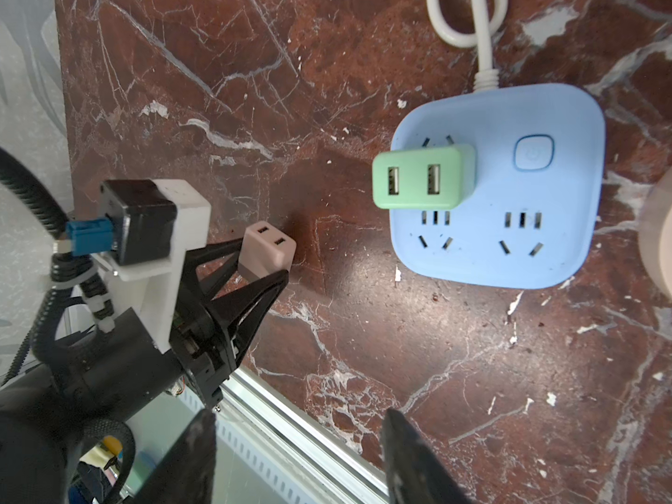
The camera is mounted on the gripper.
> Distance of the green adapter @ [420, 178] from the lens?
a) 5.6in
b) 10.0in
a
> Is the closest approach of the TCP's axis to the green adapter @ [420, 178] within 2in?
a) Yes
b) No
b
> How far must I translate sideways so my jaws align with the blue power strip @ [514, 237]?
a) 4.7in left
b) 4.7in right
b
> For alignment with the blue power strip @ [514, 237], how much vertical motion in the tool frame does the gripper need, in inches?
0.6in up
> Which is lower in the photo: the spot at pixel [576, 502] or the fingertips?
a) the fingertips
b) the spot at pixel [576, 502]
b
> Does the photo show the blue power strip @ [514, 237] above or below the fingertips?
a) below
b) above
b
